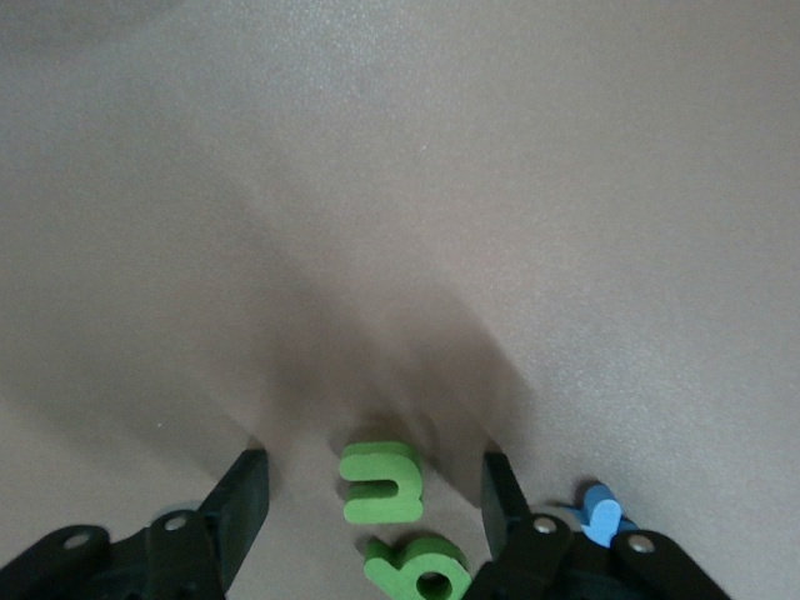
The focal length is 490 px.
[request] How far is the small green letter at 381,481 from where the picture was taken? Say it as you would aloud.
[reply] fifteen centimetres
